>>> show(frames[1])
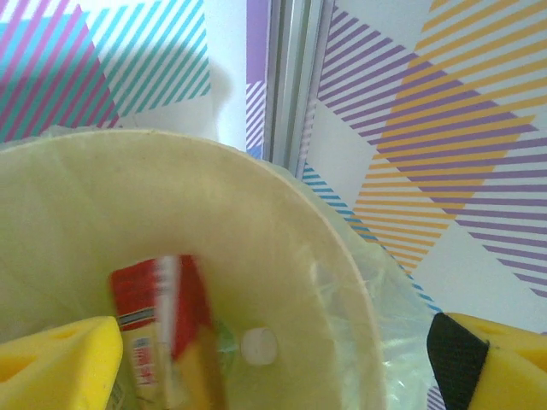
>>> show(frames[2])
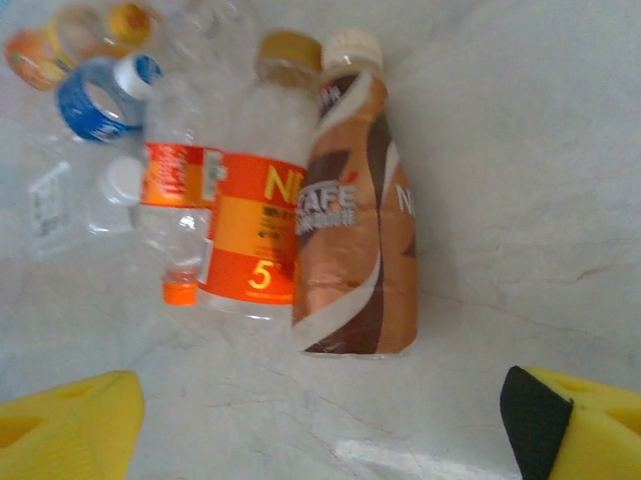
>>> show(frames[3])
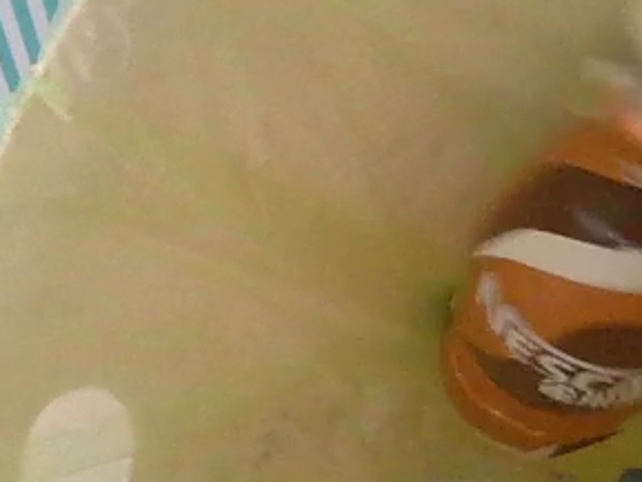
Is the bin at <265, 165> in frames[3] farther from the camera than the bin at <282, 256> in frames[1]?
no
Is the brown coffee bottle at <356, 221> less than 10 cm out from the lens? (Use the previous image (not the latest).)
no
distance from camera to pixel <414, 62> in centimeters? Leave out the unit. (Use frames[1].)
23.3
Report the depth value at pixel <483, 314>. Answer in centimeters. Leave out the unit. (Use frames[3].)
20.3
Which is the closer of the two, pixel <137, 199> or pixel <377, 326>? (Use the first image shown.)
pixel <377, 326>
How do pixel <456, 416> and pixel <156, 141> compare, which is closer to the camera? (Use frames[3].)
pixel <156, 141>
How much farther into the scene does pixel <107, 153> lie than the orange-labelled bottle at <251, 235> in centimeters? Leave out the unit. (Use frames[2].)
13.9
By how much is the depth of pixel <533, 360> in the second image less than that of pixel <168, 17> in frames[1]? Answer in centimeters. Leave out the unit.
8.5
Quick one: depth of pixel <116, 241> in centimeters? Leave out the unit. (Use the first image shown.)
26.3
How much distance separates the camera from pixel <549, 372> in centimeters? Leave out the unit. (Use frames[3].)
19.6
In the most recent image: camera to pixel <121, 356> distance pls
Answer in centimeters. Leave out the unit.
18.6
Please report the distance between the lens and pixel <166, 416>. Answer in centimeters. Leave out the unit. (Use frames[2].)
33.0
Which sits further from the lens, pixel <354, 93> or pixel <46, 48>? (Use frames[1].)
pixel <354, 93>
